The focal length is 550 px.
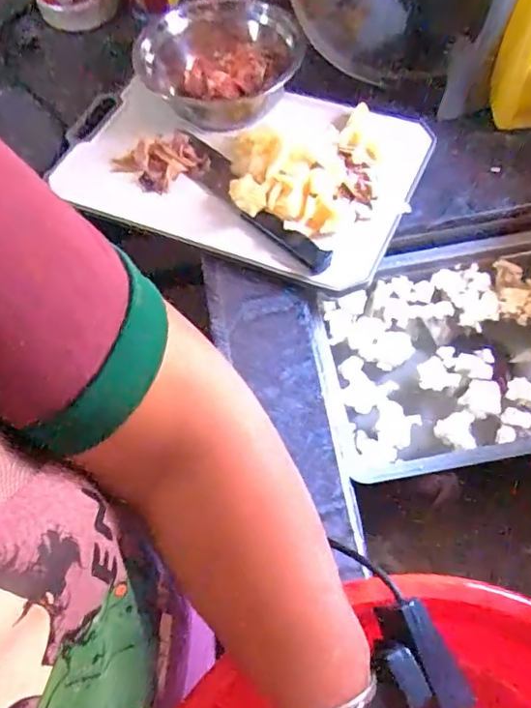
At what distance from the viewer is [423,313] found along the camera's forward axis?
1.910 feet

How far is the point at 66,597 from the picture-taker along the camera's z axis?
194mm

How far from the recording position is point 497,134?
2.043ft

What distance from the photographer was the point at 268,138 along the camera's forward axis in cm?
59.5

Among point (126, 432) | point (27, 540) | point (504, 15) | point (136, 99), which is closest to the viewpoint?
point (27, 540)

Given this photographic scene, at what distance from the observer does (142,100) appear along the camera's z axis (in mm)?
683

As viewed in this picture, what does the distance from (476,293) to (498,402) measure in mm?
128

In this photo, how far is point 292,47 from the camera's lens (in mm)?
685

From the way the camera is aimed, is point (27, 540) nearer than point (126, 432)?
Yes

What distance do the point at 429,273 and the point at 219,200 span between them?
0.787 feet

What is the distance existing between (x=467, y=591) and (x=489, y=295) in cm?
35.7

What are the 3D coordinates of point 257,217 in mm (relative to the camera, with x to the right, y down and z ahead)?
(-5, -137, 576)

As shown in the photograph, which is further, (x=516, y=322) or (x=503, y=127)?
(x=503, y=127)

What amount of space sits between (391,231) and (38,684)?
51.0cm

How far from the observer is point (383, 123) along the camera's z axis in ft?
2.071

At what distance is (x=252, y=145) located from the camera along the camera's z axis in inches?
23.98

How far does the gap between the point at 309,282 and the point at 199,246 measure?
12.9 centimetres

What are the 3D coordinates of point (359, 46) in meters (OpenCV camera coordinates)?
(0.109, -0.341, 0.641)

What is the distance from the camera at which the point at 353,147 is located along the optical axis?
0.624 meters

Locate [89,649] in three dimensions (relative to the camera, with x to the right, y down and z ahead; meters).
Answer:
(-0.069, 0.118, 0.212)

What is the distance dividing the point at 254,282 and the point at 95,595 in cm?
39.1

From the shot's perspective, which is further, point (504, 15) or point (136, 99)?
point (136, 99)

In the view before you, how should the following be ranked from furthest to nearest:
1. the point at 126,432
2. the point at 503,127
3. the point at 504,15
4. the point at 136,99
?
the point at 136,99 > the point at 503,127 > the point at 504,15 > the point at 126,432
